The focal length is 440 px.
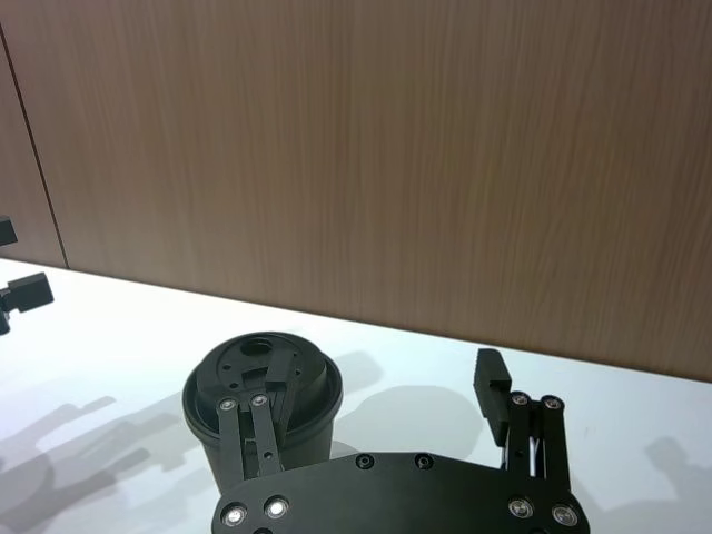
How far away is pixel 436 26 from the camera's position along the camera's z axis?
363mm

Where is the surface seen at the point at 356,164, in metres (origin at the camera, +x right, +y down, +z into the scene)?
(-0.001, -0.102, 0.433)

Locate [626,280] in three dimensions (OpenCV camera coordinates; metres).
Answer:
(0.243, 0.012, 0.392)

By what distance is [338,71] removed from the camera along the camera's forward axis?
403 millimetres

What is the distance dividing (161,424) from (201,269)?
0.238 metres

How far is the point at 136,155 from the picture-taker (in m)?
0.516

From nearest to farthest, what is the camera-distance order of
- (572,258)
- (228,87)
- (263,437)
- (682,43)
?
(263,437), (682,43), (572,258), (228,87)

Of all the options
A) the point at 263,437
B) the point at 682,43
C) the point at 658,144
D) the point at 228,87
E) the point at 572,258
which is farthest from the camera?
the point at 228,87

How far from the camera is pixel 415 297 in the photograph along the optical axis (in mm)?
470

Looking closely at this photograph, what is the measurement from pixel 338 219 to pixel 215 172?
15.3 cm

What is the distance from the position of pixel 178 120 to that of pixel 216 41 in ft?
0.320

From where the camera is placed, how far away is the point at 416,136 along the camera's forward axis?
404 mm

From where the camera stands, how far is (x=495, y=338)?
458 mm

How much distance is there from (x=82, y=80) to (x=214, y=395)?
1.514 ft

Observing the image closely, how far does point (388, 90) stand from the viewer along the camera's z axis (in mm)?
396

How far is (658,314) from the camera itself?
39.4 centimetres

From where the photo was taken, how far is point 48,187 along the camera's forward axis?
0.586 metres

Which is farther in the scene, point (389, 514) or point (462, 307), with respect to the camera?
point (462, 307)

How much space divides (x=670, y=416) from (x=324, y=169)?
380mm

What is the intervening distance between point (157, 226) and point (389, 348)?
0.331 m

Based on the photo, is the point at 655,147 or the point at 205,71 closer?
the point at 655,147

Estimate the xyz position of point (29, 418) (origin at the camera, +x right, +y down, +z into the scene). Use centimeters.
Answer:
(-27.4, 12.6, 36.0)

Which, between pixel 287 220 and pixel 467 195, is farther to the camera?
pixel 287 220
